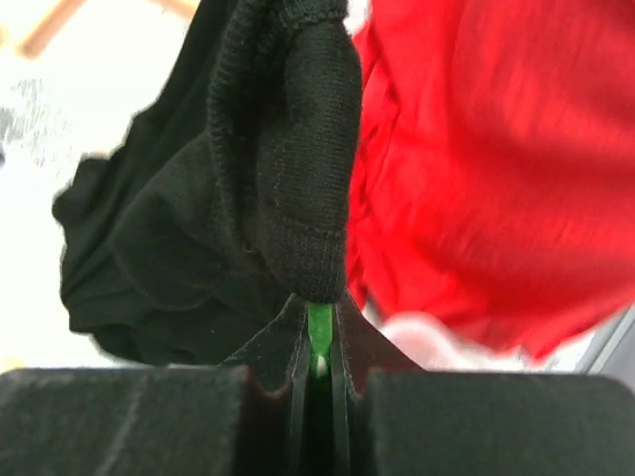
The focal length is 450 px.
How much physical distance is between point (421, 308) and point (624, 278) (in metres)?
0.199

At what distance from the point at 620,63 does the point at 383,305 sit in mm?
267

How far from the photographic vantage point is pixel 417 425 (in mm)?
32

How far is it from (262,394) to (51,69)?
57.1cm

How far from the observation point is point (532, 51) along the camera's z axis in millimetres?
313

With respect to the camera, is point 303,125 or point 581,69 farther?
point 581,69

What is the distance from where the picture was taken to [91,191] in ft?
1.339

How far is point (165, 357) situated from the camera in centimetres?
40.7

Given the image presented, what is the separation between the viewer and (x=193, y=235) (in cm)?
13.2

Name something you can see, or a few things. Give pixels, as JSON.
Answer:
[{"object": "green hanger bar", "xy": [321, 334]}]

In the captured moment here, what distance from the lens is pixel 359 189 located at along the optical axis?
0.476 metres

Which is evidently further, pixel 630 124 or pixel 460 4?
pixel 460 4

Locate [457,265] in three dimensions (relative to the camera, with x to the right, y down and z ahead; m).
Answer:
(0.126, 0.024, 0.404)

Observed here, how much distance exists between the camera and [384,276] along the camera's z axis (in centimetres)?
44.2

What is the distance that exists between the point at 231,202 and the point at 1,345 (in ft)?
1.456

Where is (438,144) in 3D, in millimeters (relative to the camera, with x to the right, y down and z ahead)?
(120, -93, 444)

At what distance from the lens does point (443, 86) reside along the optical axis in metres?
0.417

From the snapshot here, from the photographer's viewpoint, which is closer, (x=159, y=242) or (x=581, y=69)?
(x=159, y=242)
